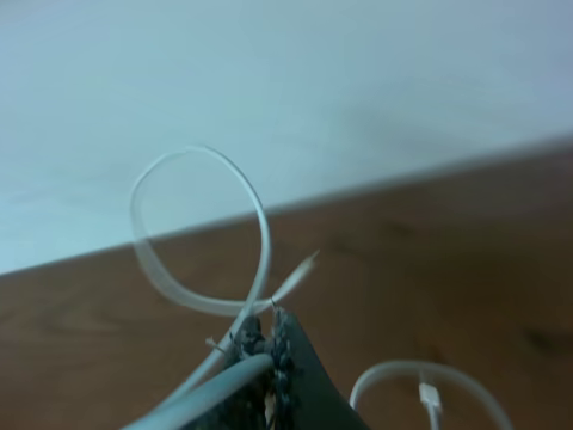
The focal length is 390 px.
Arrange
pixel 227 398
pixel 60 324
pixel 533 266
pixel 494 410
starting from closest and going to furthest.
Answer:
1. pixel 227 398
2. pixel 494 410
3. pixel 533 266
4. pixel 60 324

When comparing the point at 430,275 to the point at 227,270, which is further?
the point at 227,270

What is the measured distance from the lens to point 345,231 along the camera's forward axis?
1.679ft

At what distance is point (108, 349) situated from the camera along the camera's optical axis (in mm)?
487

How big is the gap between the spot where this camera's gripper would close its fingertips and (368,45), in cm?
35.0

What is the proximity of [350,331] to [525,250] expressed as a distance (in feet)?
0.702

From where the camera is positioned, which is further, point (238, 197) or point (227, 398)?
point (238, 197)

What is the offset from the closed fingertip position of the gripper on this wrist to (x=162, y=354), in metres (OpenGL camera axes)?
(-0.145, -0.137, -0.372)

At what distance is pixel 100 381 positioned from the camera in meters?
0.462

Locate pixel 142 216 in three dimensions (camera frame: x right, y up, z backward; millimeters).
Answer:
(-202, -2, -531)

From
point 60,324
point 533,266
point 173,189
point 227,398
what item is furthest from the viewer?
point 60,324

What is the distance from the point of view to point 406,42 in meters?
0.374

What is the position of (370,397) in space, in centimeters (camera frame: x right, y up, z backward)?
(8.3, -18.1, -39.0)

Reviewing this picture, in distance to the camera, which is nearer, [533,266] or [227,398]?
[227,398]

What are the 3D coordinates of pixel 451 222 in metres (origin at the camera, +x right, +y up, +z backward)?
(0.200, -0.009, -0.485)

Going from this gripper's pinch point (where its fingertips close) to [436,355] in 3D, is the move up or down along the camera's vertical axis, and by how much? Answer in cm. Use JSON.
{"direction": "down", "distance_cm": 10.7}

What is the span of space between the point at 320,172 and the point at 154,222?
0.245 m

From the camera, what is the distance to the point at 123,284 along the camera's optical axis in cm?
54.3

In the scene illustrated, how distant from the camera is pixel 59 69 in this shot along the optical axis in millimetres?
359

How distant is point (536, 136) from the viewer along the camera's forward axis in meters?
0.485

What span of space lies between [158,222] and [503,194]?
453 mm

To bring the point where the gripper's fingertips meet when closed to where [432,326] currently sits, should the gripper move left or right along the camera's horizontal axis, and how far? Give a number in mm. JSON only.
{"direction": "right", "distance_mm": 160}

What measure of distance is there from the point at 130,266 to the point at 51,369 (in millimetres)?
166

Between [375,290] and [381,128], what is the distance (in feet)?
0.611

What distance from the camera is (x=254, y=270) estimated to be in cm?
50.7

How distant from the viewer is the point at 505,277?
432mm

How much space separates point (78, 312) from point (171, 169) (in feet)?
0.848
